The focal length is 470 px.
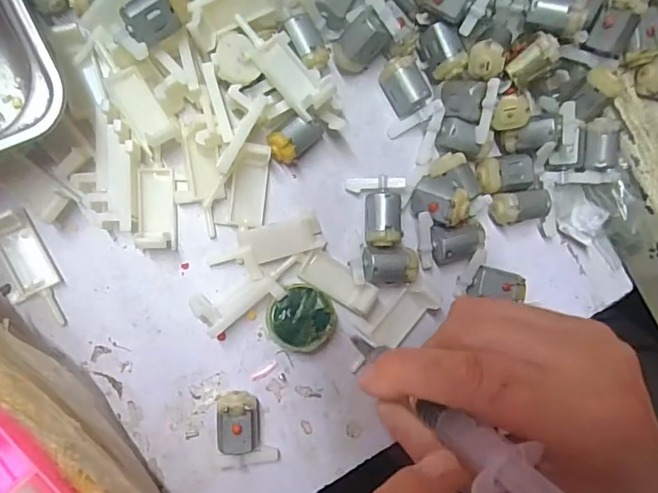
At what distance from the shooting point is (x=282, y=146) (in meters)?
0.231

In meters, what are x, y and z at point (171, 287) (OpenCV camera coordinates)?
(-0.080, 0.021, 0.234)

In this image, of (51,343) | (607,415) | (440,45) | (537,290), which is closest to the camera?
(607,415)

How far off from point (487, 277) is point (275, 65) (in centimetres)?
15.3

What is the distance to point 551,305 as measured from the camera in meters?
0.275

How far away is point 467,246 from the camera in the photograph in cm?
24.5

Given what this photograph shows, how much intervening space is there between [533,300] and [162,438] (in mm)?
214

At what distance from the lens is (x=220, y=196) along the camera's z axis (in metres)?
0.238

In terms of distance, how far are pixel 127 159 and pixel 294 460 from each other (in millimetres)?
173

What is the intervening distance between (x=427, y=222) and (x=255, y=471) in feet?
0.511

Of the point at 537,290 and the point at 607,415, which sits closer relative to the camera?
the point at 607,415

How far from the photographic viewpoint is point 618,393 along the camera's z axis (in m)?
0.151

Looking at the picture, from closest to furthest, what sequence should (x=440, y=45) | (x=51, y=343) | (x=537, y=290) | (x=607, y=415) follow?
(x=607, y=415), (x=51, y=343), (x=440, y=45), (x=537, y=290)

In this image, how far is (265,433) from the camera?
241mm

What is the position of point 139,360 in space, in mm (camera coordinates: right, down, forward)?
(-95, 57, 230)

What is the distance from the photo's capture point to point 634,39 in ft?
0.838

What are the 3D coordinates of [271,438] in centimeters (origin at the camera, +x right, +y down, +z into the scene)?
(-3.0, 9.9, 24.1)

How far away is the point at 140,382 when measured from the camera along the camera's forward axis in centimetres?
23.0

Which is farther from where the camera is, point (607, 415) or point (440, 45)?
point (440, 45)

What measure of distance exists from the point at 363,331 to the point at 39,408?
151 mm

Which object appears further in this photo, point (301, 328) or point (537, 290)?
point (537, 290)

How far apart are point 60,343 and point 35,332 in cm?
1.3

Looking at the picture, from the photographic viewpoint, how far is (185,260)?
9.30 inches
